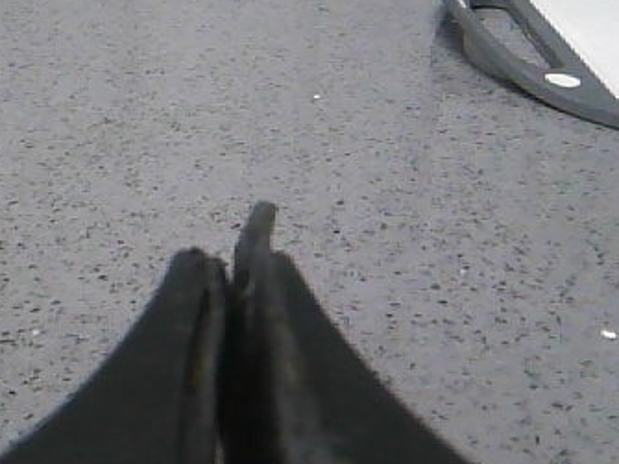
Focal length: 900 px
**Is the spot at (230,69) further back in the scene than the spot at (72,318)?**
yes

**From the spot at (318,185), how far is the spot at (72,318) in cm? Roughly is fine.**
About 11 centimetres.

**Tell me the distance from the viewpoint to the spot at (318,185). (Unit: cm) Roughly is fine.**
It's about 33 centimetres away.

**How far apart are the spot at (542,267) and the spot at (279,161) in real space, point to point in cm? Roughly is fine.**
10 centimetres

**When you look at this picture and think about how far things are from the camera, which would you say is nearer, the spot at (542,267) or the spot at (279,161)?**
The spot at (542,267), by the look of it.

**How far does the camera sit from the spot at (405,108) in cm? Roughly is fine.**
Close to 40 centimetres.

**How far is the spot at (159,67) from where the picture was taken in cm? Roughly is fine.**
About 42 centimetres.

